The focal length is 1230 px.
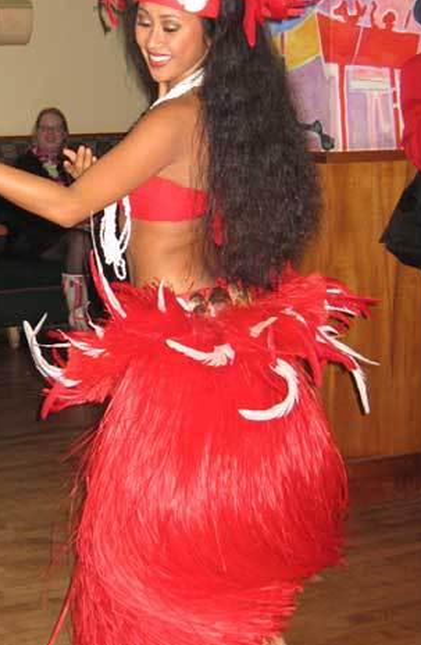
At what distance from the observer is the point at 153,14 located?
2233mm

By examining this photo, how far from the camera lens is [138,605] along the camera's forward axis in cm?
215

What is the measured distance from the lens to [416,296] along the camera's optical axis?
374cm

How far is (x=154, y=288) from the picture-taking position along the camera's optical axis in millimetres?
2268

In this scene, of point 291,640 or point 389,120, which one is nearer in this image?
point 291,640

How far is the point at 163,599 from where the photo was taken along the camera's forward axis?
217 cm

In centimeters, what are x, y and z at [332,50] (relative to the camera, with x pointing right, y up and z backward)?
(35, 77, -347)

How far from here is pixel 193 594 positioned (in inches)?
86.2

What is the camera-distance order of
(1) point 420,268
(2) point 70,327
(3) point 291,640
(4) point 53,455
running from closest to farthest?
(3) point 291,640
(1) point 420,268
(4) point 53,455
(2) point 70,327

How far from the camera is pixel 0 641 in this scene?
277 centimetres

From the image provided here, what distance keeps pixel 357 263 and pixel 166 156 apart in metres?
1.52

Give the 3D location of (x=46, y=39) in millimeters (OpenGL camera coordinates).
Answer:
(-953, 1645, -7070)

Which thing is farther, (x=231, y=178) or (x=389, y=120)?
(x=389, y=120)

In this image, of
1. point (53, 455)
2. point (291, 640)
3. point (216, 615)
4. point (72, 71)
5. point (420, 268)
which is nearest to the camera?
point (216, 615)

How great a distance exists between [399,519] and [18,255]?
3.21 metres

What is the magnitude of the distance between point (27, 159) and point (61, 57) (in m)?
1.16

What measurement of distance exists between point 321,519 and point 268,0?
0.97 m

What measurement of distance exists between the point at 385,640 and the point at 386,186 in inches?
54.9

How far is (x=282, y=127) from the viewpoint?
2.30 metres

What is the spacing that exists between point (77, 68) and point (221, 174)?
5.19 metres

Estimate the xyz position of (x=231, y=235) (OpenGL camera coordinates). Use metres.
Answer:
(0.04, 0.16, -2.24)

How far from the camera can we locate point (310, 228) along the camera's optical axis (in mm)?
2360

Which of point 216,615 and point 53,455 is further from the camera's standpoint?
point 53,455
